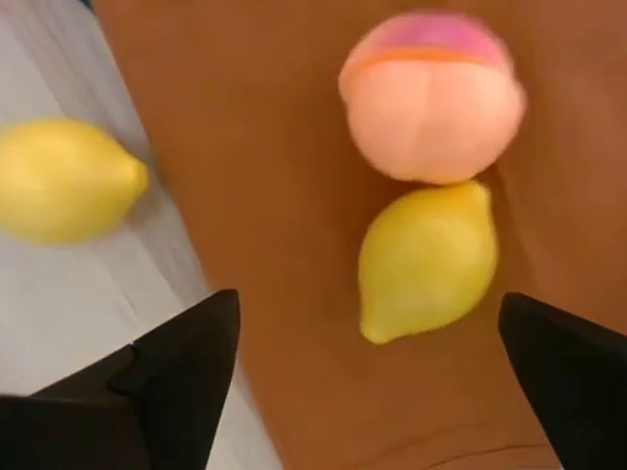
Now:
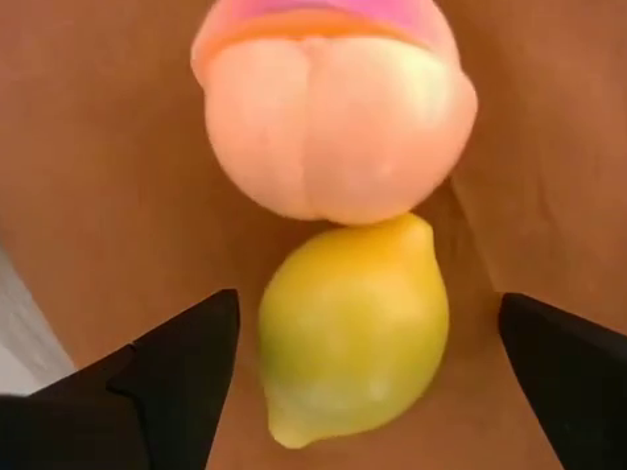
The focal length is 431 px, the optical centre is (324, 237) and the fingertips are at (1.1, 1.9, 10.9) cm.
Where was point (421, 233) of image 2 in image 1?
[481, 193]
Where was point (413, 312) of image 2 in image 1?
[472, 248]
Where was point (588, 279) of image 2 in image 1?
[593, 244]
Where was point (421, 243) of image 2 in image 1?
[481, 200]
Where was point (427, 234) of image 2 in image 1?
[485, 194]
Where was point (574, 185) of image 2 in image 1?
[584, 174]
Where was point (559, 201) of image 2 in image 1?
[572, 184]
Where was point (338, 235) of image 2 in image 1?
[424, 195]
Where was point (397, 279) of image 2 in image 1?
[464, 221]
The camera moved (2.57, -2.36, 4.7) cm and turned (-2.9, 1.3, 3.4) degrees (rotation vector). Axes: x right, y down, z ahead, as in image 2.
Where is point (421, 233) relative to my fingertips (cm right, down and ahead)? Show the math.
Match in image 1: (481, 193)
Lens distortion: small
With the camera's turn undone = (481, 193) rotated by (2.9, -1.3, -3.4) degrees = (468, 162)
Shift in y = 162 - 233 = -71 px
Pixels from centre = 162 - 237 = -75 px
Depth = (focal length · move down - pixels from centre · move ahead) / shift = (431 · (-2.36) - (-75) · 4.7) / (-71) = (-1017.16 - (-352.5)) / (-71) = -664.66 / (-71) = 9.4 cm
Right of the camera = (x - centre x) · depth / focal length = (421 - 324) · 9.4 / 431 = 2.1 cm
Down from the camera = (y - centre y) · depth / focal length = (233 - 237) · 9.4 / 431 = -0.1 cm
From the fingertips = (right, down, depth) - fingertips = (2.1, -0.1, 9.4) - (1.1, 1.9, 10.9) = (1.0, -2.0, -1.5) cm
Would closing now pinch that exact spot? no
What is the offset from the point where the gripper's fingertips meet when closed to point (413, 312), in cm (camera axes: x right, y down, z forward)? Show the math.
Match in image 1: (472, 248)
Lens distortion: small
With the camera's turn undone = (472, 248) rotated by (2.9, -1.3, -3.4) degrees = (461, 218)
Shift in y = 218 - 312 = -94 px
Pixels from centre = 218 - 237 = -19 px
Depth = (focal length · move down - pixels from centre · move ahead) / shift = (431 · (-2.36) - (-19) · 4.7) / (-94) = (-1017.16 - (-89.3)) / (-94) = -927.86 / (-94) = 9.9 cm
Right of the camera = (x - centre x) · depth / focal length = (413 - 324) · 9.9 / 431 = 2.0 cm
Down from the camera = (y - centre y) · depth / focal length = (312 - 237) · 9.9 / 431 = 1.7 cm
From the fingertips = (right, down, depth) - fingertips = (2.0, 1.7, 9.9) - (1.1, 1.9, 10.9) = (0.9, -0.2, -1.0) cm
Would closing now pinch that exact spot? yes
